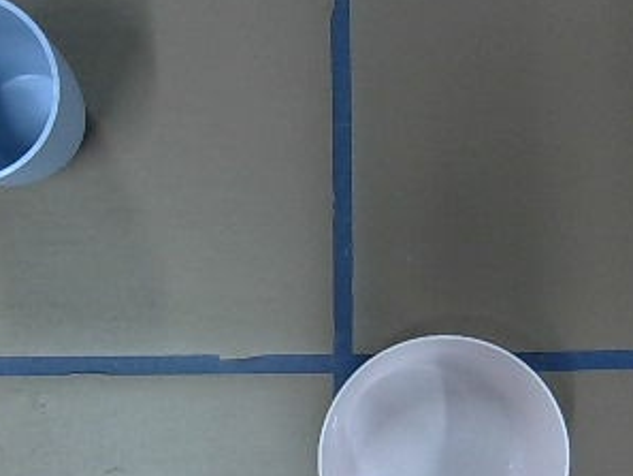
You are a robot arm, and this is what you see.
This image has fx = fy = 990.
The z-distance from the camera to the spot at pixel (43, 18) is 50.8 cm.
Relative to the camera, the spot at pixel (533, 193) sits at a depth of 50.8 cm.
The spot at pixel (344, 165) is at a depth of 50.7 cm.
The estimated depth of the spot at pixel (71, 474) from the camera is 50.1 cm.
